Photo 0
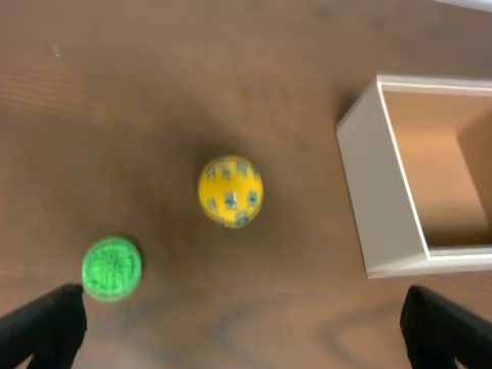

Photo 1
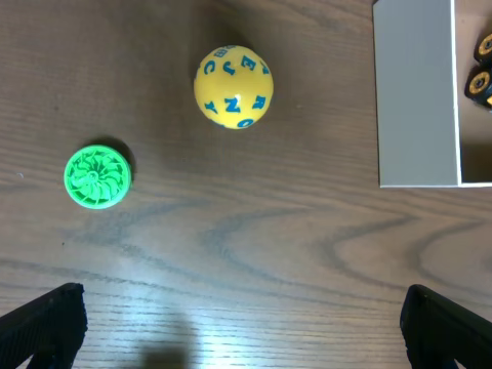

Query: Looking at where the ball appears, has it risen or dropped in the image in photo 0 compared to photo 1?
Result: dropped
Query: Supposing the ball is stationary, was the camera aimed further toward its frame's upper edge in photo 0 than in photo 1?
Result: yes
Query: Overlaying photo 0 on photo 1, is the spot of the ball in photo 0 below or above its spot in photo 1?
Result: below
